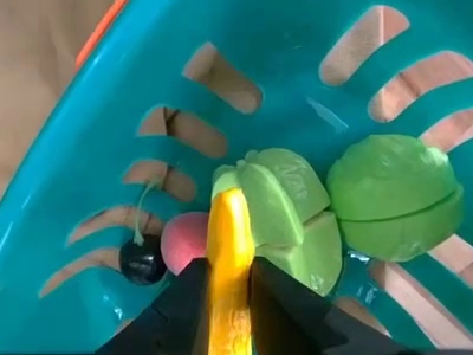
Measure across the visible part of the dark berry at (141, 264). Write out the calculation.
Actual size: about 2.0 cm
Edge pixels: (138, 244), (146, 285)
Size in pixels = sqrt((146 - 138)^2 + (285 - 244)^2) = 42 px
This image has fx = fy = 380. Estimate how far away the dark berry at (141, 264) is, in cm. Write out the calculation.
Depth = focal length * actual size / size in pixels = 380 * 2.0 / 42 = 18.1 cm
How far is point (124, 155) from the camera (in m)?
0.135
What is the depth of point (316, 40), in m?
0.157
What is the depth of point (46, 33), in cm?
17.6
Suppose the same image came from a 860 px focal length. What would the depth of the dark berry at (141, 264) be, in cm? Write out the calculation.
Depth = focal length * actual size / size in pixels = 860 * 2.0 / 42 = 41.0 cm
